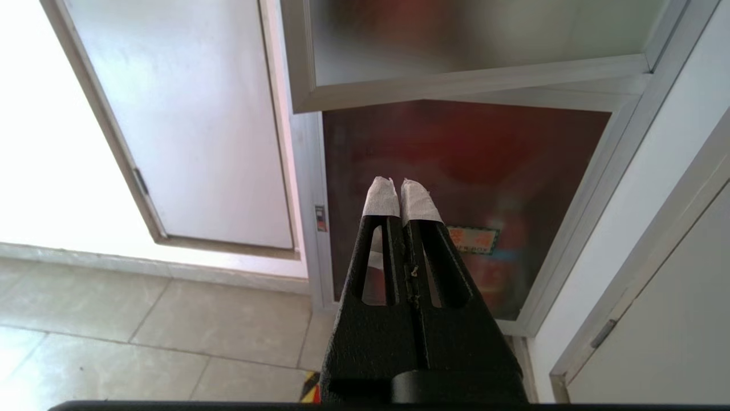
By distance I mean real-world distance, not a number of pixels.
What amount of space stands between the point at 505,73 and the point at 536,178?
316mm

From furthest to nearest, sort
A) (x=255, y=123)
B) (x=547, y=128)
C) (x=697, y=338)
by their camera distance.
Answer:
(x=255, y=123) > (x=547, y=128) > (x=697, y=338)

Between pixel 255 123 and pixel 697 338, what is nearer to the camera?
pixel 697 338

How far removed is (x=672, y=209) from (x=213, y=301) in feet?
4.549

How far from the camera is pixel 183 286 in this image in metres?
1.437

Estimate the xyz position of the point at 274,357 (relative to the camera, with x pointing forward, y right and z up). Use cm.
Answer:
(123.2, -31.0, -50.6)

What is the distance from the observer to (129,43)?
3.103 feet

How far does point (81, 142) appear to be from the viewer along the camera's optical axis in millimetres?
1127

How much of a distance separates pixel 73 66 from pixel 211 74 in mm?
379

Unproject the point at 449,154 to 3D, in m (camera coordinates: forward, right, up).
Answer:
(0.769, 0.172, 0.109)

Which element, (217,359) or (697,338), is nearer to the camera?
(697,338)

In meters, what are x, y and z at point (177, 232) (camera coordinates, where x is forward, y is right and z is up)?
(1.369, -0.710, -0.097)

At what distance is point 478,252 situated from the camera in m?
0.917

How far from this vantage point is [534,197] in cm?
79.6

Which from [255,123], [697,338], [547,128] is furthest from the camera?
[255,123]

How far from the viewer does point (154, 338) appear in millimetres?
1271

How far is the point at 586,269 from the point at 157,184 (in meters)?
1.285

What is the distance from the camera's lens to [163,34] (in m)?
0.920

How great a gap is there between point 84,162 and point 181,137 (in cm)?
36.6

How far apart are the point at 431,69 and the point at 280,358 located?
3.531 ft

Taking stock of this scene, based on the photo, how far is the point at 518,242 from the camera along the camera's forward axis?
2.870ft

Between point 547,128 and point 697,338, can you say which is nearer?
point 697,338

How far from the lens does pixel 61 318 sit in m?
1.323
